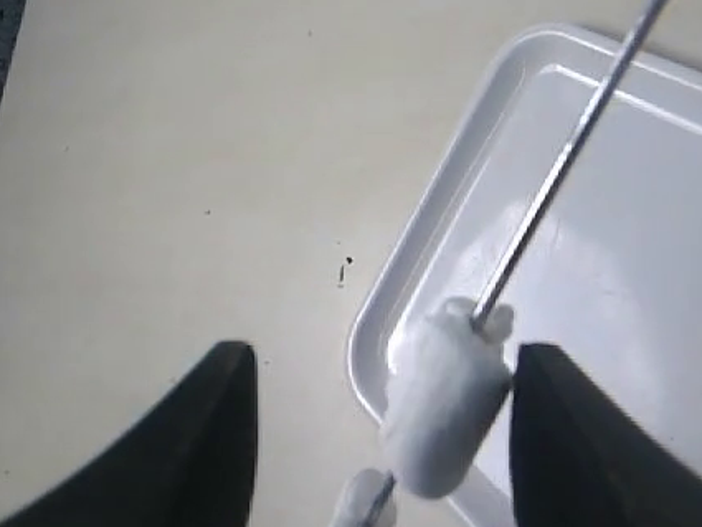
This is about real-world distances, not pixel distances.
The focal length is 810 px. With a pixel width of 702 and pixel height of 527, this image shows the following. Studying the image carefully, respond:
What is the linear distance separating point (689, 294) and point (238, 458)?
223 millimetres

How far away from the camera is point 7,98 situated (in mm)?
830

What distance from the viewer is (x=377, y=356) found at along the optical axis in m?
0.390

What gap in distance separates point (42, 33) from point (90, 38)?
116mm

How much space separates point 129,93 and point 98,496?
59.8 cm

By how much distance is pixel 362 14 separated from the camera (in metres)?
0.451

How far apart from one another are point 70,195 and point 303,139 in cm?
28.9

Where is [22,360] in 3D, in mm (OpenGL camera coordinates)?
(-260, -75, -674)

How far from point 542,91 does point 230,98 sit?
0.820ft

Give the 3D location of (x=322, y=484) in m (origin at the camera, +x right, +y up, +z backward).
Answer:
(-0.013, -0.105, -0.406)

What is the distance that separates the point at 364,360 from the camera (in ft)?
1.286

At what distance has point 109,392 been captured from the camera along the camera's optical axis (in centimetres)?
56.7

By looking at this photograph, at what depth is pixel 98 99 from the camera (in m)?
0.678

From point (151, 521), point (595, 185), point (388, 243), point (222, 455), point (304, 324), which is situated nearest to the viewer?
point (151, 521)

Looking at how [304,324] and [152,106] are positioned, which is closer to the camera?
[304,324]

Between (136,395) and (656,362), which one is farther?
(136,395)

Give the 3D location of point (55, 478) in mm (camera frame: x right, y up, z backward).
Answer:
(-204, -147, -597)

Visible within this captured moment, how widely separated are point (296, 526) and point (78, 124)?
0.424m

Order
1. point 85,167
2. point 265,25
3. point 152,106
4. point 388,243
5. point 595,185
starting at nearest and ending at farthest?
point 595,185, point 388,243, point 265,25, point 152,106, point 85,167

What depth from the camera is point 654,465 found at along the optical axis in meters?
0.086

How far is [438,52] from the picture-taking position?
40.2 cm

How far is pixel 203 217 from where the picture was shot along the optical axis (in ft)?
1.731
